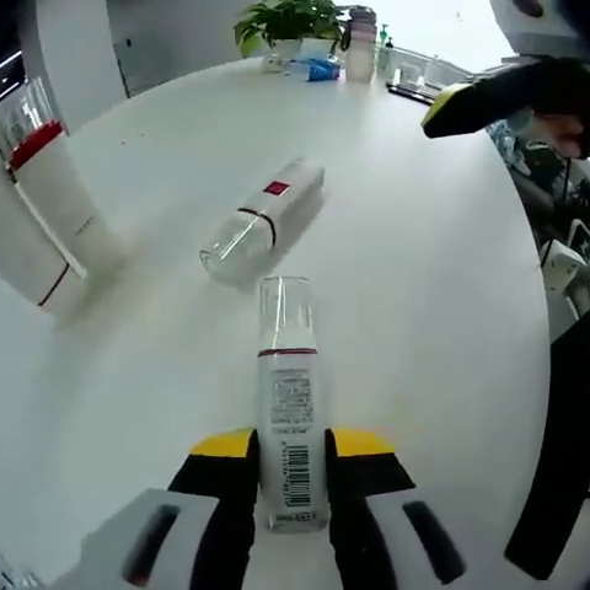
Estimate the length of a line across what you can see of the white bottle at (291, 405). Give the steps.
Physical span: about 2.7 cm
Endpoints: (258, 405), (322, 405)
Span in pixels = 322 - 258 = 64 px
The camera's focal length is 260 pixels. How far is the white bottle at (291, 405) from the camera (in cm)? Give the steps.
Distance = focal length * physical span / span in pixels = 260 * 2.7 / 64 = 11.0 cm
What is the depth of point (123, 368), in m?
0.133
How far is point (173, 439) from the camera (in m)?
0.115
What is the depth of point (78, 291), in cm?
15.6
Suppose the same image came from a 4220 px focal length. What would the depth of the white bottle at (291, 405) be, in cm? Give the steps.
Distance = focal length * physical span / span in pixels = 4220 * 2.7 / 64 = 178.0 cm
